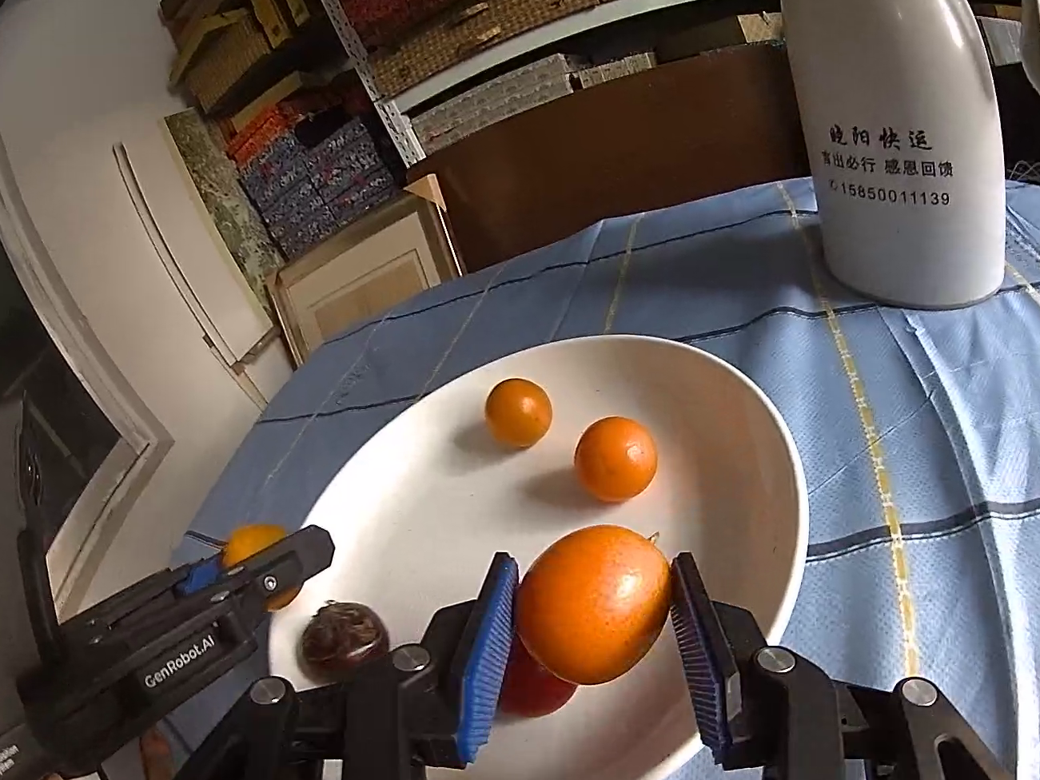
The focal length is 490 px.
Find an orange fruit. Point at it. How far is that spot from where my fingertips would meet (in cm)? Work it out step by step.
Where the fingertips would meet: pixel (599, 577), depth: about 12.9 cm
Orange fruit: pixel (593, 595), depth: about 10.5 cm
Ahead = object depth - fingertip depth = 10.5 - 12.9 = -2.4 cm
Right of the fingertips: about -0.1 cm
Down from the fingertips: about -0.3 cm
Distance = sqrt(ahead^2 + right^2 + down^2) = sqrt((-2.4)^2 + (-0.1)^2 + (-0.3)^2) = 2.4 cm
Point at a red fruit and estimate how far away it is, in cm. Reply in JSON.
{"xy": [531, 689], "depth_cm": 14.4}
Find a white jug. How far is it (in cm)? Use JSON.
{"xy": [891, 69], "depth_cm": 16.5}
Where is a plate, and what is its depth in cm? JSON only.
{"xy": [420, 512], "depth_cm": 26.9}
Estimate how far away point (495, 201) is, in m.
1.044
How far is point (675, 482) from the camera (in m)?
0.219
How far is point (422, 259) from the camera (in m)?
1.089
